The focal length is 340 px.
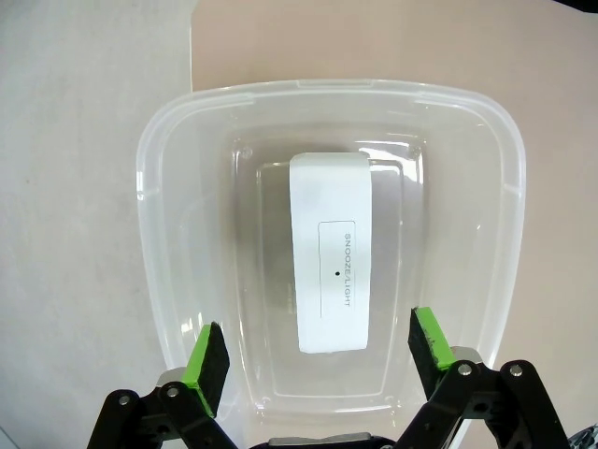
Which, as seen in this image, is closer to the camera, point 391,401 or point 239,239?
point 239,239

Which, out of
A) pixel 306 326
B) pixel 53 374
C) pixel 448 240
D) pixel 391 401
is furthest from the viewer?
pixel 53 374

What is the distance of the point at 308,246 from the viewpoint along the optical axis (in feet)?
0.66

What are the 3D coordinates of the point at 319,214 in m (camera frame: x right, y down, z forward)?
(0.012, -0.008, 0.195)

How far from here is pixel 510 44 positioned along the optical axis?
8.52 inches

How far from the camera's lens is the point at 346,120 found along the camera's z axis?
9.13 inches

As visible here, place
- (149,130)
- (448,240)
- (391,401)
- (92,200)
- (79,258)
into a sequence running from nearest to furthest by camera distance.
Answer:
(149,130) → (448,240) → (391,401) → (92,200) → (79,258)

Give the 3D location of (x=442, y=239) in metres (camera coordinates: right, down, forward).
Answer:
(0.123, 0.010, 0.269)

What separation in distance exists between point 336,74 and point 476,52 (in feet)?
0.39

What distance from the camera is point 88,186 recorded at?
119.6 centimetres

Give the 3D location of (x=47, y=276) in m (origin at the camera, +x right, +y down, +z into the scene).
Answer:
(-1.241, 0.237, 1.339)

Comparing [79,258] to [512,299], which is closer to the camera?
[512,299]

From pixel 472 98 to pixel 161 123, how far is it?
0.505ft

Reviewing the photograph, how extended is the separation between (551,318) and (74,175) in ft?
5.06

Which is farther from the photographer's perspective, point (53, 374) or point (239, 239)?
point (53, 374)

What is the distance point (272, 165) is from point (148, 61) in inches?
43.39

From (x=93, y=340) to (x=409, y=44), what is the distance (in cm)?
178.7

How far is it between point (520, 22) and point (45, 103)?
1601 millimetres

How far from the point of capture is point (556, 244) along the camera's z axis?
0.26 m

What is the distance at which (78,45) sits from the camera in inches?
40.26

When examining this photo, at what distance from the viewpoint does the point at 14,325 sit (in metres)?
1.47

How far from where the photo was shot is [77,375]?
1.52m

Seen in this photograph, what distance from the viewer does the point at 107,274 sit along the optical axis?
130.7 centimetres
